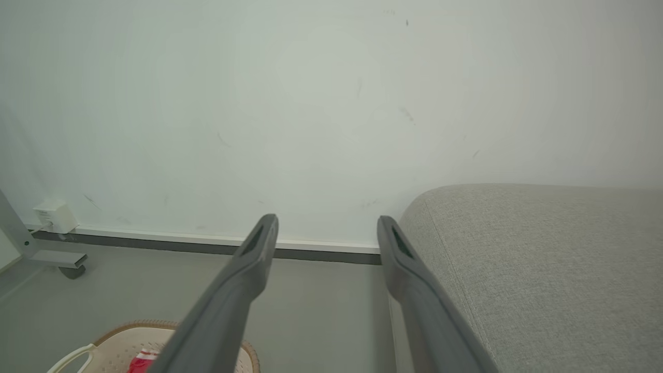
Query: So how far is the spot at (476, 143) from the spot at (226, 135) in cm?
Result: 56.5 cm
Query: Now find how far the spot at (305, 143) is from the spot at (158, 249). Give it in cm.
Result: 62.3 cm
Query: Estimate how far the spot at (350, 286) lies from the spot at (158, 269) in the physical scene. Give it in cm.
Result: 57.2 cm
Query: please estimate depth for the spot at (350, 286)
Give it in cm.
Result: 68.3 cm
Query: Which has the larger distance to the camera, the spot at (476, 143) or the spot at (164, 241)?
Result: the spot at (164, 241)
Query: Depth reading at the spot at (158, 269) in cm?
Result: 74.0 cm
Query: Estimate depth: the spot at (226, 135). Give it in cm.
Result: 59.1 cm
